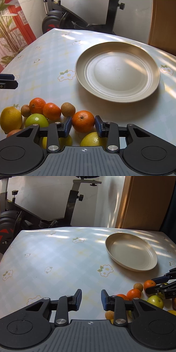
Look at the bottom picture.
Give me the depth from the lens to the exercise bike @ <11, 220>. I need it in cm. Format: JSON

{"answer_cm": 59.4}

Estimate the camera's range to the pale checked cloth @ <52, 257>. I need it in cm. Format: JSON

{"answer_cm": 30.6}

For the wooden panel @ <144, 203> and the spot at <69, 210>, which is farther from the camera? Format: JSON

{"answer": "spot at <69, 210>"}

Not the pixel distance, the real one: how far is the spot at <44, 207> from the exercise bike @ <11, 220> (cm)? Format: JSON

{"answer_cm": 38.7}

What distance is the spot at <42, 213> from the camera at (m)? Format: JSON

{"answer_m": 0.899}

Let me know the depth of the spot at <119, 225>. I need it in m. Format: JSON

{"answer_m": 0.525}

